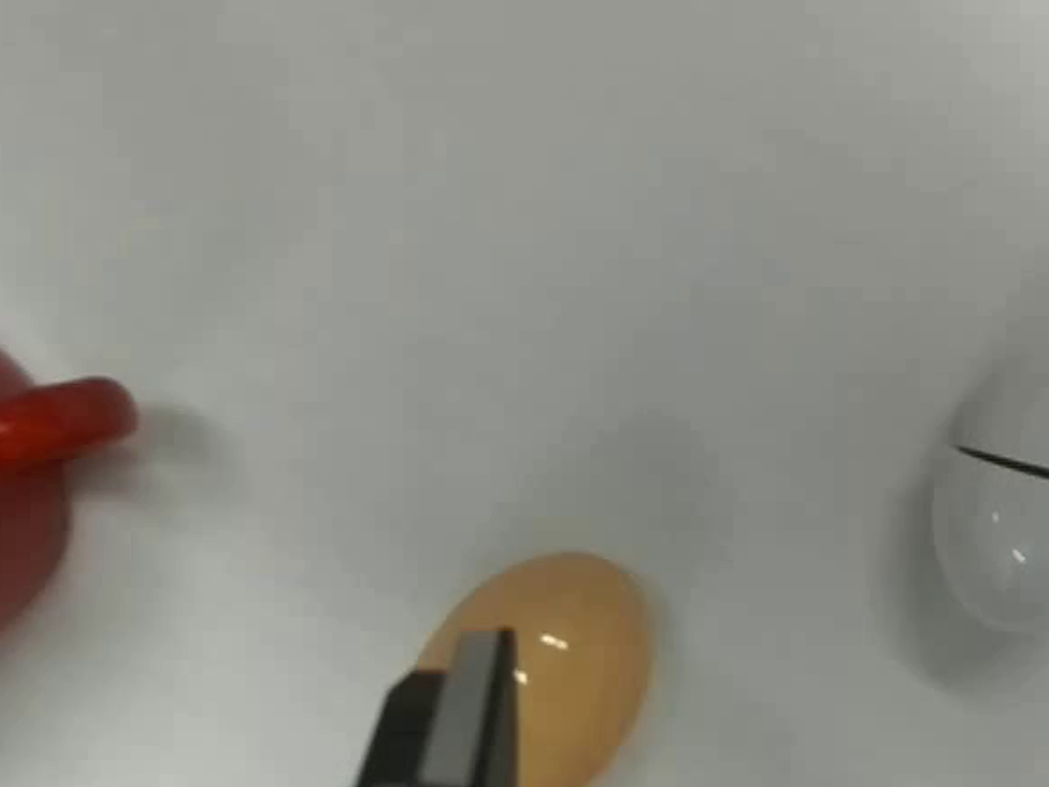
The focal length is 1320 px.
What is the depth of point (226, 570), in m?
0.294
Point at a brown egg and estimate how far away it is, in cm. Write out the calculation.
Position in the image: (567, 599)
Endpoints: (497, 574), (608, 760)
Apparent size = √((608 − 497)² + (760 − 574)²) = 217 px
Physical size ≈ 4.4 cm
Depth = focal length × physical size / apparent size = 1320 × 4.4 / 217 = 26.8 cm
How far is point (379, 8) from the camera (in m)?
0.272
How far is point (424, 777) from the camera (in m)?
0.123
